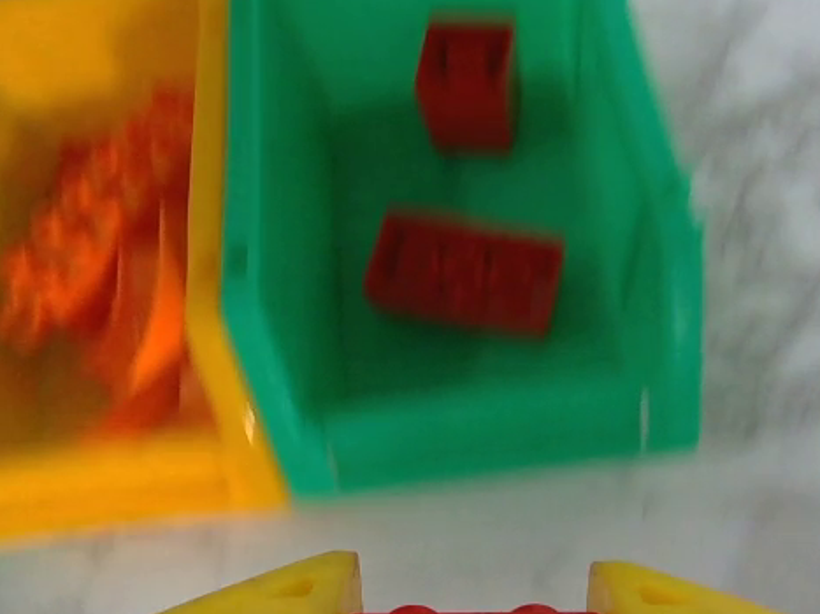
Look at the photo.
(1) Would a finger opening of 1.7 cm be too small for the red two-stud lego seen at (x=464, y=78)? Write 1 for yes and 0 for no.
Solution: 1
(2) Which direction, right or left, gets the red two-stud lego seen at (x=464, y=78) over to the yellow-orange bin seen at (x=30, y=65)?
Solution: Left
